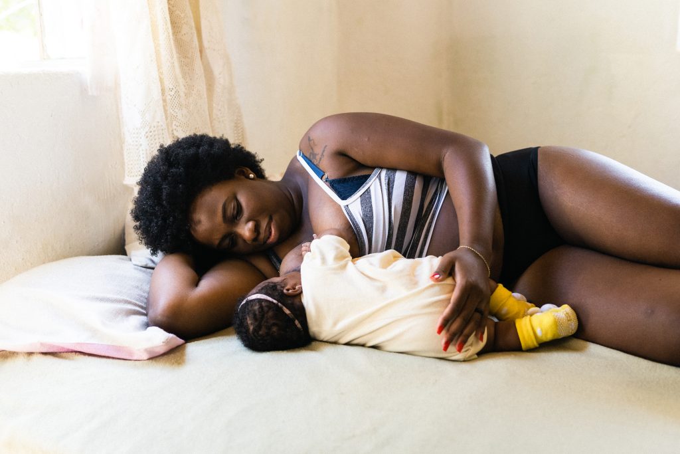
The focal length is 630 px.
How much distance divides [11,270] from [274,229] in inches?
31.2

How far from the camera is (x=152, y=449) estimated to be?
110cm

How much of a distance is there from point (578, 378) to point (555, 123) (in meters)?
2.21

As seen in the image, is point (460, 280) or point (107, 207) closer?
point (460, 280)

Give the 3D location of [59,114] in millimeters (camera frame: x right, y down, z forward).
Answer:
(-864, -345, 1950)

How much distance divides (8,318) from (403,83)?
2507 mm

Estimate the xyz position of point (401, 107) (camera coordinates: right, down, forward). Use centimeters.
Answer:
(34, -67, 355)

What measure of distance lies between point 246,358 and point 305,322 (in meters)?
0.15

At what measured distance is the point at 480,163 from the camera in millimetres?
1618

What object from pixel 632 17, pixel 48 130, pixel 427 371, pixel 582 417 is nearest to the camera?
pixel 582 417

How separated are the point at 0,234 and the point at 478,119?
2.51 m

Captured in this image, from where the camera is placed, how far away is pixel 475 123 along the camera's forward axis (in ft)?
11.6

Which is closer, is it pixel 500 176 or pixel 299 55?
pixel 500 176

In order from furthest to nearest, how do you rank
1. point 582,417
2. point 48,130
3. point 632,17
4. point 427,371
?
point 632,17, point 48,130, point 427,371, point 582,417

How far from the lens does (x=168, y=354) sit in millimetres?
1479

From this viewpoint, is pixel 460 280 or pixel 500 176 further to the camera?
pixel 500 176

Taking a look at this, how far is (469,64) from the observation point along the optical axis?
3.48 metres

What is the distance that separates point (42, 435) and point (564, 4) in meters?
2.89

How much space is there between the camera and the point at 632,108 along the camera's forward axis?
9.68 feet

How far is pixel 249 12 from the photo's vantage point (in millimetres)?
2779

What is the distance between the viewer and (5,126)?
70.6 inches

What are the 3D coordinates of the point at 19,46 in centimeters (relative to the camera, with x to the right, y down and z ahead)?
(-108, -61, 214)

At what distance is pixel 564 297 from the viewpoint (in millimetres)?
1528
